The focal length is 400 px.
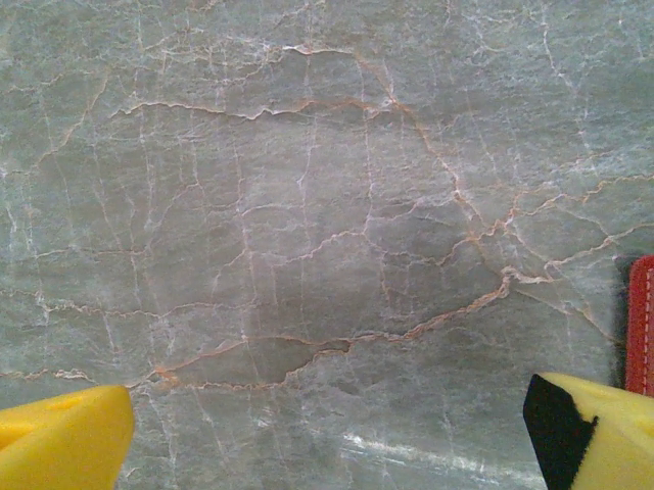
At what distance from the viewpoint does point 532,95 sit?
0.12 meters

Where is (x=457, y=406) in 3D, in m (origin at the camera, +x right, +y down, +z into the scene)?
(0.043, 0.051, 0.127)

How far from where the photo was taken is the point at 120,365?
6.00 inches

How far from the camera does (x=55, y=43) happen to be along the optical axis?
155mm

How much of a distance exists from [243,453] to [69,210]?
11.3cm

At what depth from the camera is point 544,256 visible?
0.394 ft

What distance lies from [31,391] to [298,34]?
0.567 feet

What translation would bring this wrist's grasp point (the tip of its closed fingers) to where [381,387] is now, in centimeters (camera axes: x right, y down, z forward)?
(1.8, 1.2, 3.8)

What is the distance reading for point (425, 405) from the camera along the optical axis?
129 mm

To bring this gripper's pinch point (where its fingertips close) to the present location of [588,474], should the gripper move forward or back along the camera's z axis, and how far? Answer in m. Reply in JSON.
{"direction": "back", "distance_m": 0.021}

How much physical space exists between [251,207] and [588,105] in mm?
108

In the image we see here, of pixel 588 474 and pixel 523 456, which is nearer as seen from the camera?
pixel 588 474

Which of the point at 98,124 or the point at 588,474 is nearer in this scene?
the point at 588,474

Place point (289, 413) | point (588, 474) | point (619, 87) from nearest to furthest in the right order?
point (588, 474), point (619, 87), point (289, 413)

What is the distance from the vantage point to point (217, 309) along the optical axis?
0.14 m

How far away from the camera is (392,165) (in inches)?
5.07

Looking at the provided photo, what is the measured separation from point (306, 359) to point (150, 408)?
65 mm

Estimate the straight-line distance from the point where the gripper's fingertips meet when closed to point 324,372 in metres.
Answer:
0.04

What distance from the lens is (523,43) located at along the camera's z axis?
120 millimetres

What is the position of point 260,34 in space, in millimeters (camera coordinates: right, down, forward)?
(-21, -73, 137)

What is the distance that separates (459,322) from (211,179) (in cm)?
9.7

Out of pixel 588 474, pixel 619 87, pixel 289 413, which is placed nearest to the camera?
pixel 588 474

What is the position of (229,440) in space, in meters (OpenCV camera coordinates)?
(-0.033, 0.070, 0.144)

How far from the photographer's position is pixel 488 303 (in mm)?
124

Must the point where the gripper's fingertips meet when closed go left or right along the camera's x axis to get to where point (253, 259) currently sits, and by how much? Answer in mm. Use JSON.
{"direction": "left", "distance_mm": 25}

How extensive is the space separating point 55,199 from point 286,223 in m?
0.10
